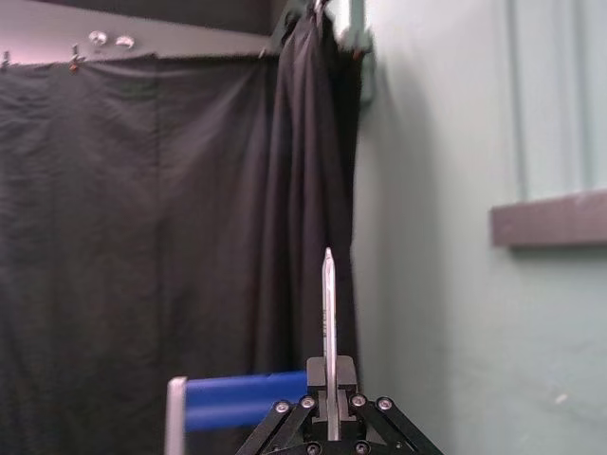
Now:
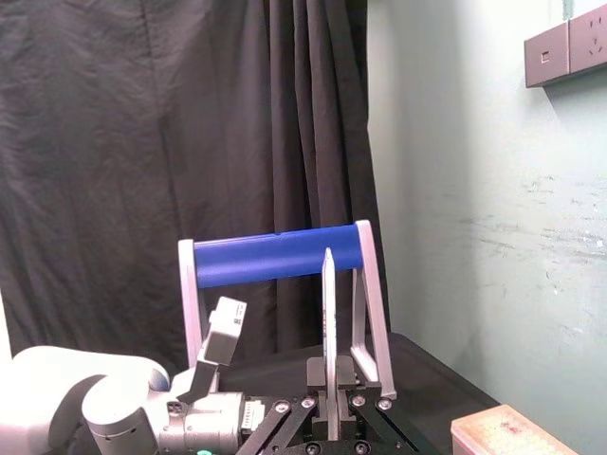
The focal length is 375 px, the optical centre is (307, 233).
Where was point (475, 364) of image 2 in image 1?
out of view
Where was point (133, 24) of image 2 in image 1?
[146, 137]
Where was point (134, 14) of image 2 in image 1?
[148, 129]
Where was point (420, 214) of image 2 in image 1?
[398, 334]
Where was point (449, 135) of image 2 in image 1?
[426, 266]
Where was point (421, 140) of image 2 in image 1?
[400, 265]
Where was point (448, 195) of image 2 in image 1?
[424, 321]
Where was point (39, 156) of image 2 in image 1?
[31, 246]
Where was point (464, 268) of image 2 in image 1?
[439, 396]
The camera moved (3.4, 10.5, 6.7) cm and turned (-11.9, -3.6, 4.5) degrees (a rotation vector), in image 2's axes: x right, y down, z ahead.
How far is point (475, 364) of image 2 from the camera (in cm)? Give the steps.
Same point in image 1: out of view, so can't triangulate
Depth: about 100.8 cm
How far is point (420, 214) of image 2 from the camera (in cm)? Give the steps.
Same point in image 1: (398, 334)
Lens distortion: small
Corrected for the turn = (398, 334) rotated by (11.9, 3.6, -4.5) degrees = (425, 247)
Shift in y = 247 - 214 = 33 px
Pixels from centre = 247 - 233 = 14 px
Depth = (focal length * move down - pixels from centre * move ahead) / shift = (375 * 10.5 - 14 * 6.7) / 33 = (3937.5 - 93.8) / 33 = 3843.7 / 33 = 116.5 cm
